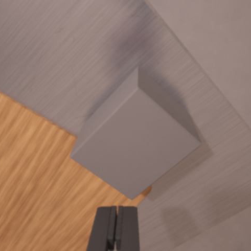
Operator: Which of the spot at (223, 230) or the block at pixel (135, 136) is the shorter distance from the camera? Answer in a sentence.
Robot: Of the spot at (223, 230) and the block at pixel (135, 136), nearest the camera position is the block at pixel (135, 136).
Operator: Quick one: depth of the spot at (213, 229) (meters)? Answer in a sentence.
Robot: The distance between the lens and the spot at (213, 229) is 1.307 m.
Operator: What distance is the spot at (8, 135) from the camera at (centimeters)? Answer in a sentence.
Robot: The spot at (8, 135) has a depth from the camera of 20.8 cm.
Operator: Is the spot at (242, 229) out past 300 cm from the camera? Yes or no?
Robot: No
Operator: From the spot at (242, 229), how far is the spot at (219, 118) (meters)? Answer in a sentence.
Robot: The spot at (219, 118) lies at a distance from the spot at (242, 229) of about 1.347 m.
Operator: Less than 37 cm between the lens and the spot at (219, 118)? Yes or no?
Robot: Yes
